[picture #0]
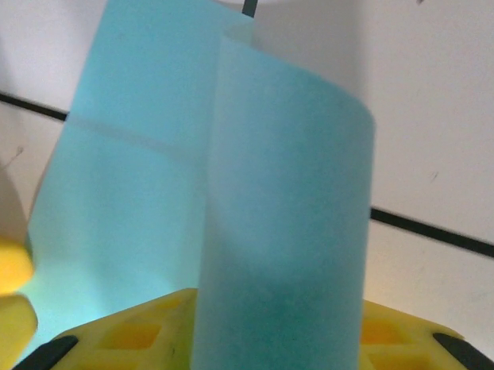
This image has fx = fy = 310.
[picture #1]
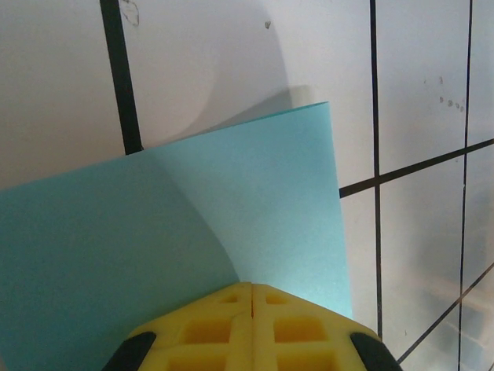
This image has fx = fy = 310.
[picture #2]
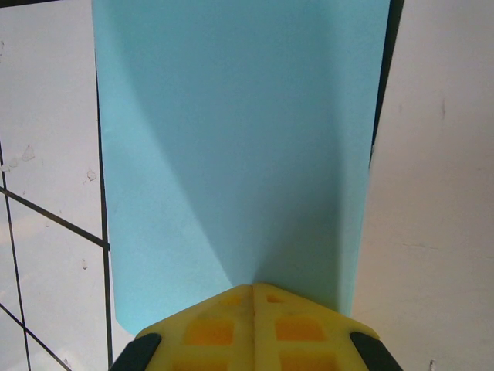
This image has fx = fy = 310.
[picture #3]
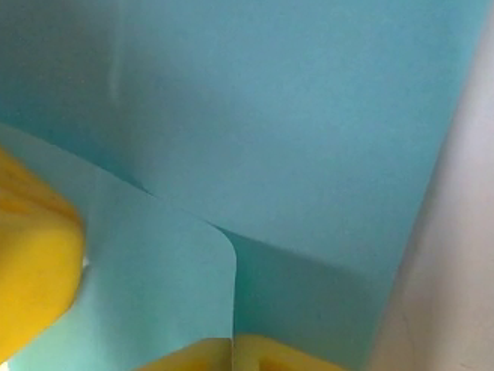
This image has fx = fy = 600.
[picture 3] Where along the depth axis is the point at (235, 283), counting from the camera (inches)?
3.9 inches
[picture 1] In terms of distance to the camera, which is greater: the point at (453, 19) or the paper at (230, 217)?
The point at (453, 19)
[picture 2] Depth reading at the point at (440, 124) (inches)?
2.4 inches
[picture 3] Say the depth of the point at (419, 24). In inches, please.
3.7 inches
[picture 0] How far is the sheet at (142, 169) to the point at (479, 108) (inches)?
4.0 inches
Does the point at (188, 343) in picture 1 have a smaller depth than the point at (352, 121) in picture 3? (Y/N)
Y
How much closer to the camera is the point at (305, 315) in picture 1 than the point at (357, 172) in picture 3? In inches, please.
0.9 inches
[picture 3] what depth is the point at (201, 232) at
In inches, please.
4.0 inches
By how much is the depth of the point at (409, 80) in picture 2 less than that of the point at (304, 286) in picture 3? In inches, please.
1.3 inches
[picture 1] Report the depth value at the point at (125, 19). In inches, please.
2.6 inches
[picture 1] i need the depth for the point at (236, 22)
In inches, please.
3.3 inches
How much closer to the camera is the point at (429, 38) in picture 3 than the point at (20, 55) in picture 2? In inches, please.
2.0 inches
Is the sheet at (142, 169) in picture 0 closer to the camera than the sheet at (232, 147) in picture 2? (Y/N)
N
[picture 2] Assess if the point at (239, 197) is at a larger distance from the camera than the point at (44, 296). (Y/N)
N
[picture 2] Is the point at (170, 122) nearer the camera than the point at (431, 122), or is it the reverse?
The point at (431, 122)
